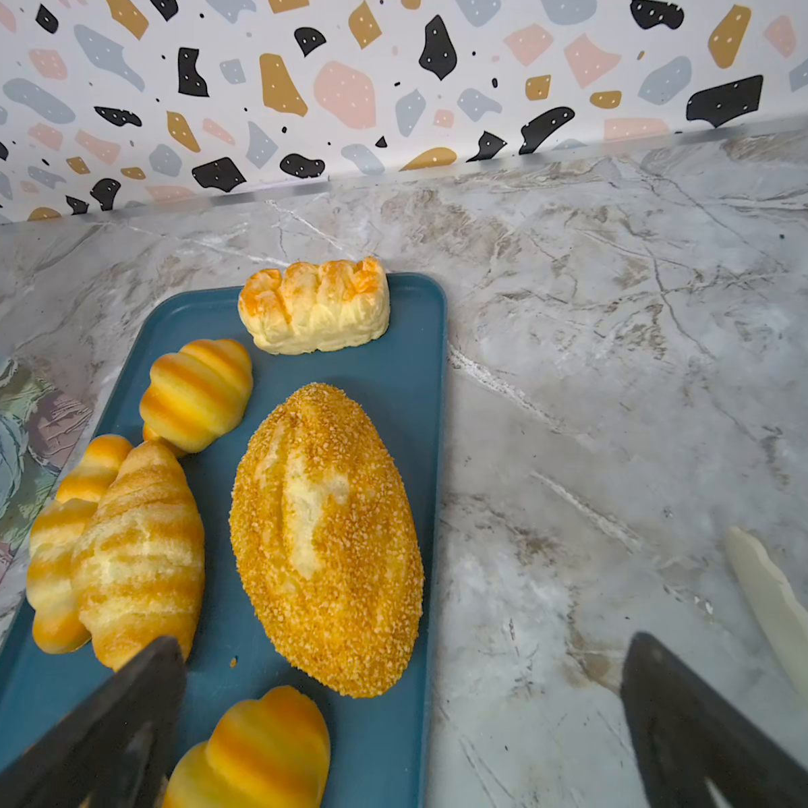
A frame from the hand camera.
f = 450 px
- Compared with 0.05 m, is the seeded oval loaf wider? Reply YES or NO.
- YES.
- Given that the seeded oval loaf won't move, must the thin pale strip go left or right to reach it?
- Left.
